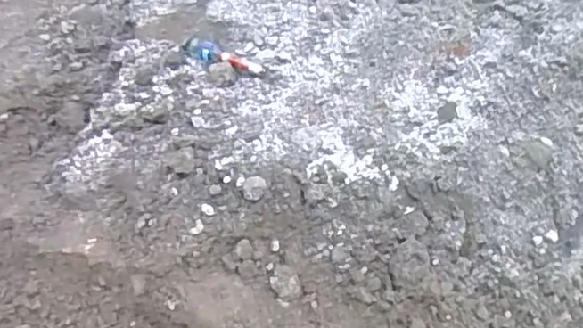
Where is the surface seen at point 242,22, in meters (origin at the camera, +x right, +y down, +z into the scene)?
(-0.139, -0.398, 1.702)

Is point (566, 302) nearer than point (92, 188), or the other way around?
point (566, 302)

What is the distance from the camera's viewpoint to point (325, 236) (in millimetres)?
1180

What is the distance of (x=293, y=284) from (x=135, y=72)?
0.71 metres

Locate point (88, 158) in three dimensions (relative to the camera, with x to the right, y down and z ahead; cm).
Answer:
(-45.2, -1.3, 134.4)

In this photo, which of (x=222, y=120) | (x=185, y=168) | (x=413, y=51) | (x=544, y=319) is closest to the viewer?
(x=544, y=319)

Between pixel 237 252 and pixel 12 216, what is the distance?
529mm

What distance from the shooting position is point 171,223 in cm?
117.9

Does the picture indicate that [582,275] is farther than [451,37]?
No

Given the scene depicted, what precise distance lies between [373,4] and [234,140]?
787 millimetres

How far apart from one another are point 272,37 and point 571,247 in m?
0.89

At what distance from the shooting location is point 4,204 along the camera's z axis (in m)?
1.39

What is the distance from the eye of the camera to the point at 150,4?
5.971 ft

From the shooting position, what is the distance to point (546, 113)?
1.34 m

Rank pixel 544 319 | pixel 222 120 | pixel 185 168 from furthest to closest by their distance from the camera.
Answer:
pixel 222 120
pixel 185 168
pixel 544 319

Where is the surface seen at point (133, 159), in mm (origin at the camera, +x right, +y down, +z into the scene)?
(-342, -9, 1305)

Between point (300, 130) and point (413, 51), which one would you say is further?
point (413, 51)

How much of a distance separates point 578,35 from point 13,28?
1726 mm

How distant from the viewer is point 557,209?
1275 millimetres

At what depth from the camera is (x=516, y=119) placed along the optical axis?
1289 millimetres

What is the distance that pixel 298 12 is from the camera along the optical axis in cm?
174.1

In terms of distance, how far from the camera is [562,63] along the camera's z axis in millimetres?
1376

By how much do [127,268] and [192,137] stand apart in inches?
12.31
